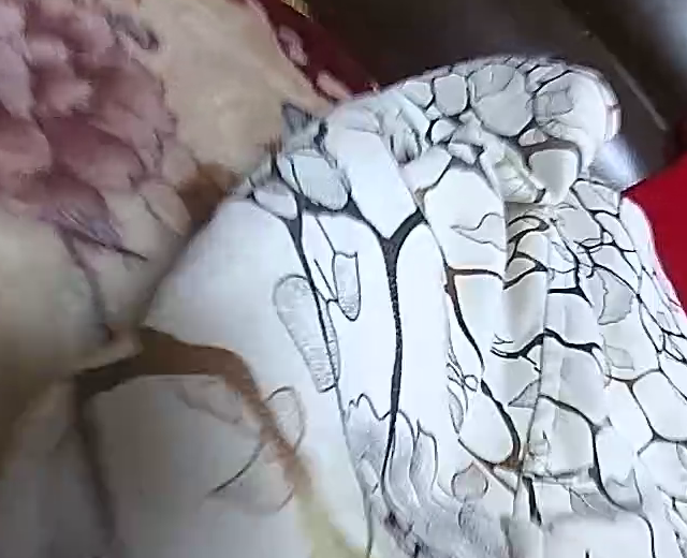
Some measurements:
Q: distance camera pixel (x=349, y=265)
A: 12.7 centimetres
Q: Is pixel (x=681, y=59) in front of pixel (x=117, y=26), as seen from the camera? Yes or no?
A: no
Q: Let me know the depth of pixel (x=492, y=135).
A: 25.8 centimetres
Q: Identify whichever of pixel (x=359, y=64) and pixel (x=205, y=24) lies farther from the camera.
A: pixel (x=359, y=64)
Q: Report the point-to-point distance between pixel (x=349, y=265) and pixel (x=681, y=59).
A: 51.3 centimetres
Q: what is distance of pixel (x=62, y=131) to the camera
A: 19.1 centimetres
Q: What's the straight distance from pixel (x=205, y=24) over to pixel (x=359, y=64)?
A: 15.9 centimetres
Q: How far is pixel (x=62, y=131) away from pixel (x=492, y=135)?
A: 15.9 centimetres
